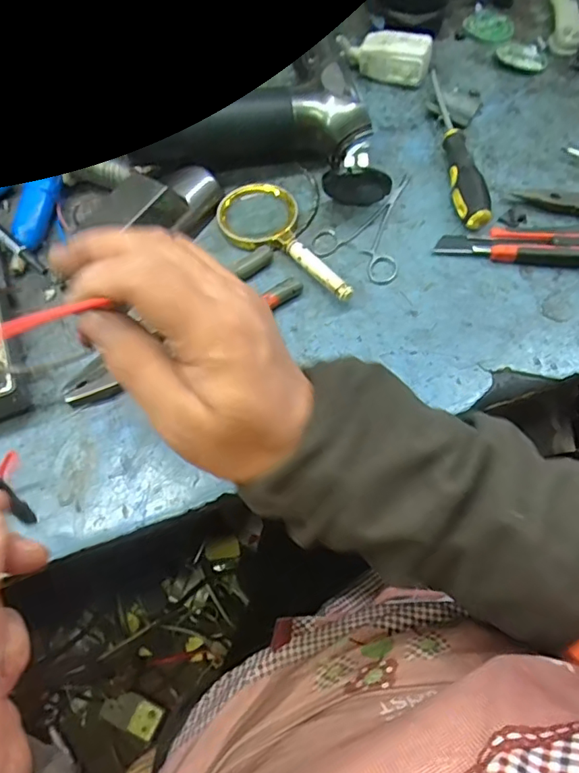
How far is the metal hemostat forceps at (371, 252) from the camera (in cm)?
46.5
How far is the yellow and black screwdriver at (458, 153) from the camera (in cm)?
49.1
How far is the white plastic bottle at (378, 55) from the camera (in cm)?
54.0
